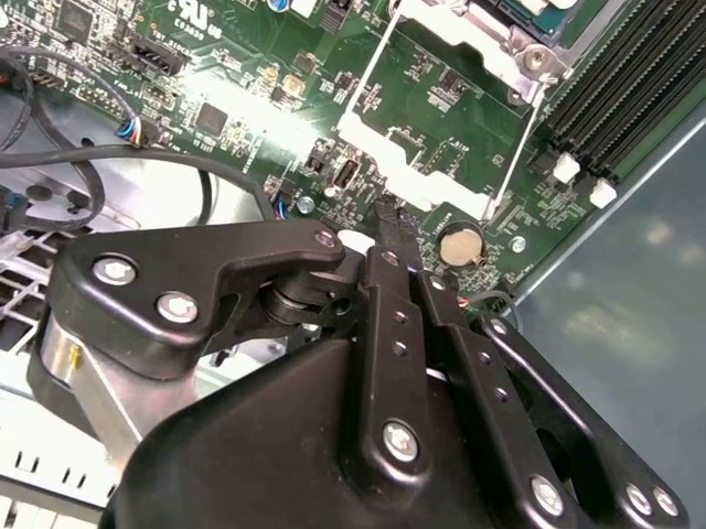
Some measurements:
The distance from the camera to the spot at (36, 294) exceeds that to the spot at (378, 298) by 8cm.
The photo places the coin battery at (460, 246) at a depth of 20cm.
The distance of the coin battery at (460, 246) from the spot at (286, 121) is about 9cm.
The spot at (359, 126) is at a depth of 14cm.
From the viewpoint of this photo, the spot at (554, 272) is 20cm away.
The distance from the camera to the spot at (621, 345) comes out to 21cm.
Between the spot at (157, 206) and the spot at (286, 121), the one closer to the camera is the spot at (286, 121).
